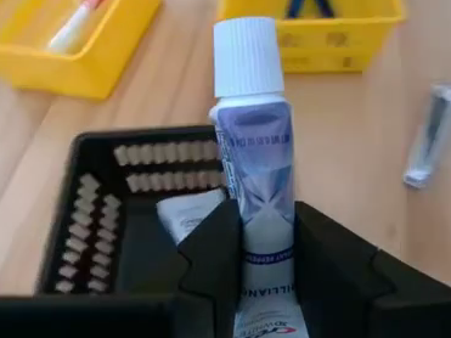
To centre the black bin located at (123, 217) in the photo, should the black bin located at (123, 217) be slid right or left, as seen from the camera? Answer: Right
If the photo were read like a map with north at the top, which of the mini white-and-blue tube located at (251, 130) or the white cap located at (244, 52) would be further south? Answer: The mini white-and-blue tube
Sorting the image centre and the black bin located at (123, 217) by x ascending, which comes first, the object or the centre? Answer: The object
